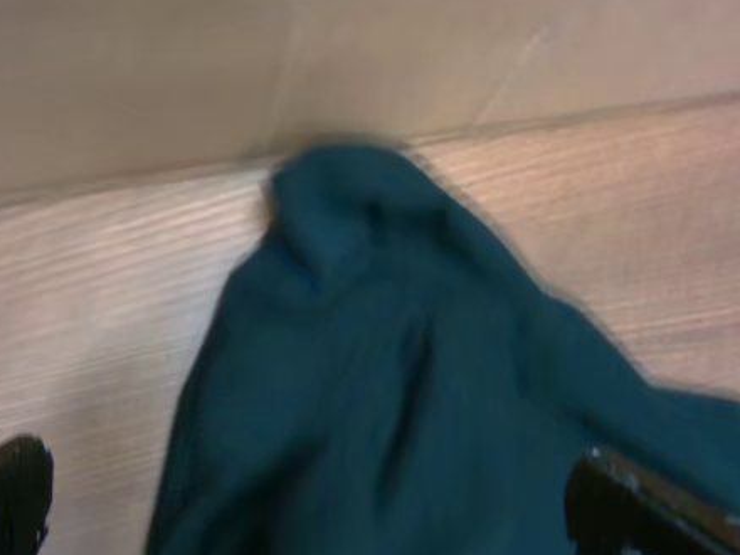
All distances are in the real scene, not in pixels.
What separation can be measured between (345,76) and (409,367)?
0.547 ft

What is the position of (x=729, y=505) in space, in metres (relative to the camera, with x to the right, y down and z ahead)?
(0.214, 0.137, 0.351)

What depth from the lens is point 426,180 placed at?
0.352 m

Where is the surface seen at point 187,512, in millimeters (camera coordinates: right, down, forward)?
(-93, 119, 269)

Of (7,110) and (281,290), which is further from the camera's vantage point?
(281,290)

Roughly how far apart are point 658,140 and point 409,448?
0.303 metres

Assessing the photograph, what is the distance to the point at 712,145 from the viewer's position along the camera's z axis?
44.3cm

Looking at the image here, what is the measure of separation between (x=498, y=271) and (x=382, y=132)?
115mm

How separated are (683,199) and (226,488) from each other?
37.3cm

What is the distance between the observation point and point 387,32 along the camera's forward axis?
0.855 feet

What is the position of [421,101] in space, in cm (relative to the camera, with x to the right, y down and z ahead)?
(3.0, -10.5, 33.1)

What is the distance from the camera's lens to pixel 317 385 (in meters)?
0.305

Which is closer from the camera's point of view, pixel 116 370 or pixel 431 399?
pixel 116 370

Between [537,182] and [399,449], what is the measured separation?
20.6 centimetres

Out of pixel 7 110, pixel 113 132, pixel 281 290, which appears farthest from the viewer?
pixel 281 290

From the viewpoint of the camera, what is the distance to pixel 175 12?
0.207 metres

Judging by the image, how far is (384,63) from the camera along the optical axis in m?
0.283

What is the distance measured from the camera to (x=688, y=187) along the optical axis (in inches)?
16.71

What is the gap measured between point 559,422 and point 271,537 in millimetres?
182

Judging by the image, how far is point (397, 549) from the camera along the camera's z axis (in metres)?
0.282

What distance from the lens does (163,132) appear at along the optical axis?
0.923 feet

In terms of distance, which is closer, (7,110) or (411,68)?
(7,110)

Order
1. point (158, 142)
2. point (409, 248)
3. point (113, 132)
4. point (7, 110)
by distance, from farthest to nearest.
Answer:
point (409, 248), point (158, 142), point (113, 132), point (7, 110)
